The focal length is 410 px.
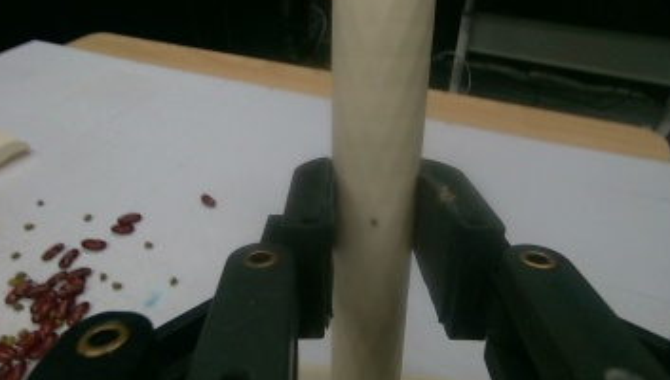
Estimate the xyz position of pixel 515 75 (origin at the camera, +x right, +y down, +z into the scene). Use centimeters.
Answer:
(75.1, -47.9, 169.4)

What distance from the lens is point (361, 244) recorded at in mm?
96

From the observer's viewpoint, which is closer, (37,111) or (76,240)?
(76,240)

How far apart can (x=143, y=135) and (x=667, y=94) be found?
190.1 cm

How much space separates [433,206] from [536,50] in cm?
167.0

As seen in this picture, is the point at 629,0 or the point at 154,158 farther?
the point at 629,0

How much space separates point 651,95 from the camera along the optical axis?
1614 mm

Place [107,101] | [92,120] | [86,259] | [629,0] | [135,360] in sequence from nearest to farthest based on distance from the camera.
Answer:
[135,360] < [86,259] < [92,120] < [107,101] < [629,0]

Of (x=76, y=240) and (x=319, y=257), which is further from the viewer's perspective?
(x=76, y=240)

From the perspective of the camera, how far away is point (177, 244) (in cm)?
29.0

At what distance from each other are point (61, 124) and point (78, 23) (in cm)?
88.4

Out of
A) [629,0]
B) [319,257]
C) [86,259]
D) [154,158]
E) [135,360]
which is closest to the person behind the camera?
[135,360]

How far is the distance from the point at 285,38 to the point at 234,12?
11.09 inches

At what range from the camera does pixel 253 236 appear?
0.294 metres

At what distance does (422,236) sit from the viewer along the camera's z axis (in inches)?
3.68

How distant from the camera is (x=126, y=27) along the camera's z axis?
1230 millimetres

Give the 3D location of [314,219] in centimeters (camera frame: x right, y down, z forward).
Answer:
(-0.4, 0.5, 7.8)

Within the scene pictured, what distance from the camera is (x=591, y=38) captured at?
140.2cm

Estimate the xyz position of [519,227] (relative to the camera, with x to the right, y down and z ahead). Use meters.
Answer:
(0.132, 0.027, 0.294)

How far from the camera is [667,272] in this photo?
0.858 feet

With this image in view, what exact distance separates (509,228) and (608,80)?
1.701 m

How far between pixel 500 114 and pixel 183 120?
1.082ft

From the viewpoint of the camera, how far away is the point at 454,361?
0.222 metres
